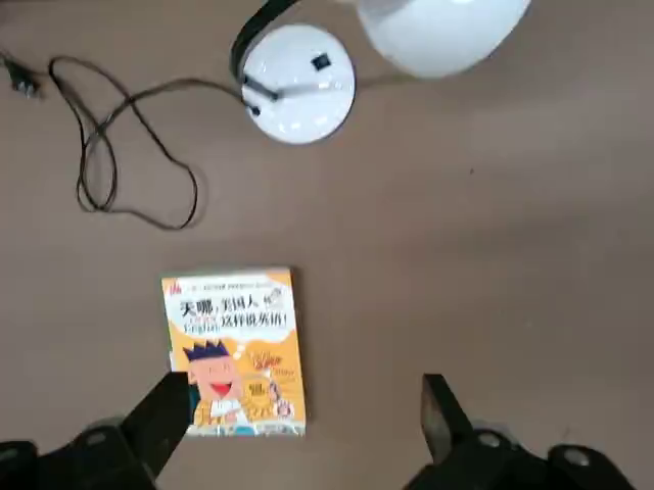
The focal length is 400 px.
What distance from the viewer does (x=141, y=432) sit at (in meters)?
0.106

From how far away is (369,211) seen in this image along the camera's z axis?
524mm

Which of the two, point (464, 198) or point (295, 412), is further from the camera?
point (295, 412)

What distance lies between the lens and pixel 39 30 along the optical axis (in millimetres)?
512

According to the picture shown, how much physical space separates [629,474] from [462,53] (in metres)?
0.648

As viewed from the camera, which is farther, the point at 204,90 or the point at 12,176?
the point at 12,176

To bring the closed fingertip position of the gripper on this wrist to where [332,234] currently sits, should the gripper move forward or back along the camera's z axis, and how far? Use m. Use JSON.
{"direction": "forward", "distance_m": 0.376}

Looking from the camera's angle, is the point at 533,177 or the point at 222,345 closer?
the point at 533,177

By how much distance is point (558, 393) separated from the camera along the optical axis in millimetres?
552

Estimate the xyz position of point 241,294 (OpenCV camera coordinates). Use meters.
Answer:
(-0.116, 0.058, 0.528)

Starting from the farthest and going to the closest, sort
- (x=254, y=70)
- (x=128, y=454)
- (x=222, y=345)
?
(x=222, y=345) > (x=254, y=70) > (x=128, y=454)

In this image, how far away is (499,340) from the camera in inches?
21.39

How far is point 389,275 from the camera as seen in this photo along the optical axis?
537mm

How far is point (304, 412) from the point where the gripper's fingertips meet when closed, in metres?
0.440

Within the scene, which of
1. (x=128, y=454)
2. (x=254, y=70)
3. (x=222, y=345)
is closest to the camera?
(x=128, y=454)

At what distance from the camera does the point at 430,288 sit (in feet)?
1.760

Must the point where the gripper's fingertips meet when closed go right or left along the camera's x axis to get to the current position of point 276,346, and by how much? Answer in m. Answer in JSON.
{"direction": "left", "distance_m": 0.063}

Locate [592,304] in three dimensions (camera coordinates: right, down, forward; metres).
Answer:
(0.354, 0.073, 0.528)

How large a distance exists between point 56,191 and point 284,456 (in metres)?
0.504

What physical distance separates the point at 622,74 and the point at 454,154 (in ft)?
0.719

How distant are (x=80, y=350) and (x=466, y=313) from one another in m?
0.562

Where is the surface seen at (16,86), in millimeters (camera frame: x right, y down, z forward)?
(-410, -216, 517)

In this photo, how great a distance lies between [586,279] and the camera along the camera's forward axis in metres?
0.522

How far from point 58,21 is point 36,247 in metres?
0.304

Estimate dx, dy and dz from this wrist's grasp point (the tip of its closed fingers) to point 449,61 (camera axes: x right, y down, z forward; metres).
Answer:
(0.085, -0.171, 0.095)

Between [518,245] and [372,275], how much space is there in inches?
7.71

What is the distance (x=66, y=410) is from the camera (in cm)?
60.2
